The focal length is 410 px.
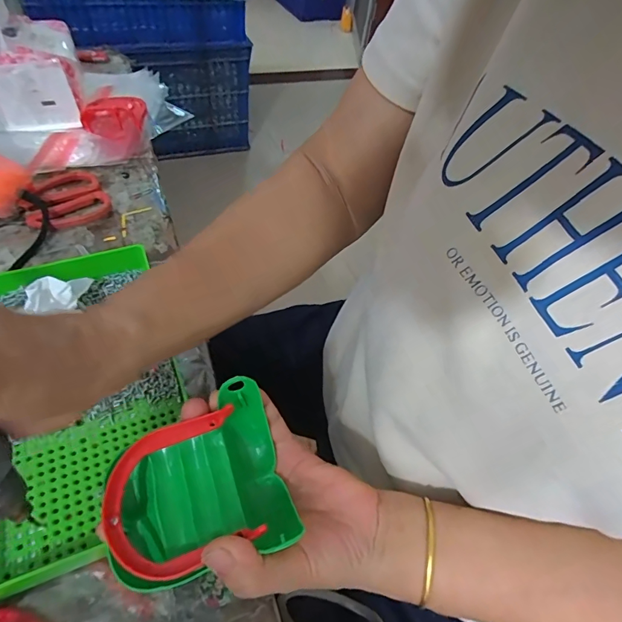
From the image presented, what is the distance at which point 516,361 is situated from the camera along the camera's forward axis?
0.18 metres

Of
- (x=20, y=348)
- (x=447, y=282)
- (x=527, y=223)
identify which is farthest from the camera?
(x=447, y=282)

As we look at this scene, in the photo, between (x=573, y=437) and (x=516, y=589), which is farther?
(x=516, y=589)

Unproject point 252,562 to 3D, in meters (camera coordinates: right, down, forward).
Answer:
(-0.028, 0.120, 0.195)

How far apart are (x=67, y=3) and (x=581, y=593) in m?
2.00

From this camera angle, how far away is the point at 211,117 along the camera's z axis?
5.771 ft

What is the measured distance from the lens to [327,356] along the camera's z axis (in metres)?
0.46

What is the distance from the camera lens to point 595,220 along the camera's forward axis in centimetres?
15.8

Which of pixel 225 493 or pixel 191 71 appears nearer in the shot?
pixel 225 493

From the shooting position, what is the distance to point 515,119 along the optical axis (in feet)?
0.56

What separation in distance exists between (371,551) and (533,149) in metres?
0.23

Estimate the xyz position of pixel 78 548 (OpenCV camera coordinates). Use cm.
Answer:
(-14.8, 15.1, 26.1)

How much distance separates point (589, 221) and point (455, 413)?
11.8 centimetres

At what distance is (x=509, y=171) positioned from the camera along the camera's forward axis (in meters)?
0.18

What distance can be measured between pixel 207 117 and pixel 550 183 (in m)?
1.85

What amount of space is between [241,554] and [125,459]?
0.08 m

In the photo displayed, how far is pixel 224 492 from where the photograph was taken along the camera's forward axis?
0.771 ft

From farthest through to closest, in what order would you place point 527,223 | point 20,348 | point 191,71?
point 191,71 > point 527,223 > point 20,348

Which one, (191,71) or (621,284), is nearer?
(621,284)

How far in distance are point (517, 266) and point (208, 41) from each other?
5.891 feet

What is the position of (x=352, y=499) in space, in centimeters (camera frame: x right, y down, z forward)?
(2.6, 11.7, 25.5)

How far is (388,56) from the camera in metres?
0.23

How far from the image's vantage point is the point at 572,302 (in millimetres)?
163
